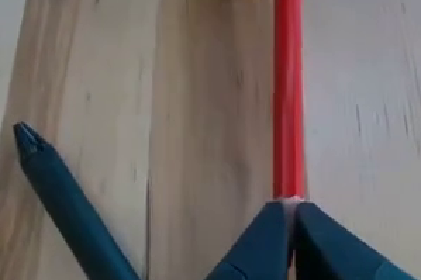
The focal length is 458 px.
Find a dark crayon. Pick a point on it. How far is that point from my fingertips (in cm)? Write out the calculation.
Where the fingertips would meet: pixel (295, 222), depth ≈ 10.9 cm
Dark crayon: pixel (81, 228), depth ≈ 11.4 cm
Forward = object depth − fingertip depth = 11.4 − 10.9 = 0.5 cm
Right of the fingertips ≈ -5.3 cm
Down from the fingertips ≈ 0.3 cm
Total distance = √(forward² + right² + down²) = √(0.5² + (-5.3)² + 0.3²) = 5.3 cm
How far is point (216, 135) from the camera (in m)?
0.129
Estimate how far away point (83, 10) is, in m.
0.146
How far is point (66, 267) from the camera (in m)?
0.116
